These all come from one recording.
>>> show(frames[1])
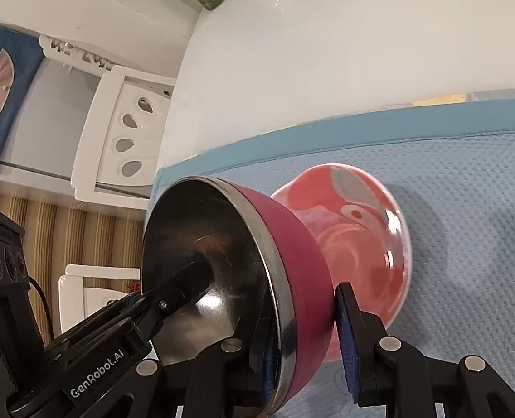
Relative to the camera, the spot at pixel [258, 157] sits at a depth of 34.5 cm.
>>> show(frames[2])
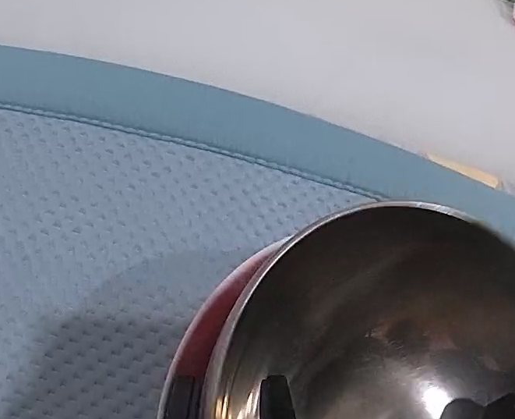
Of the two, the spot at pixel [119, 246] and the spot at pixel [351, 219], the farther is the spot at pixel [119, 246].
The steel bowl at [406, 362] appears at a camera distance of 14.1 cm.
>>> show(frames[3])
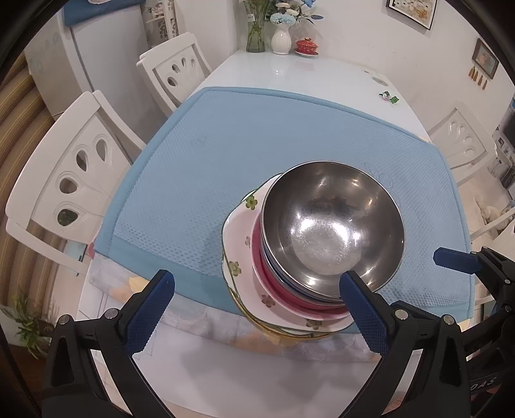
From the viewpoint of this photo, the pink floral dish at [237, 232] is 20.5 cm away.
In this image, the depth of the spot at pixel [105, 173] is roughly 33.6 cm.
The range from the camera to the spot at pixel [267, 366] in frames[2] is 12.8 cm.
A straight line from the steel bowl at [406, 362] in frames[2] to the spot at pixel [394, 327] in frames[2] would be 1.3 cm long.
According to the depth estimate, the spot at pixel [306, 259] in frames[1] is 10.2 cm from the camera.
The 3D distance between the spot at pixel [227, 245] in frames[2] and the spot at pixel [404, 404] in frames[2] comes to 9.1 cm.
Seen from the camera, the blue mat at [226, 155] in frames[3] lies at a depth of 31.9 cm.
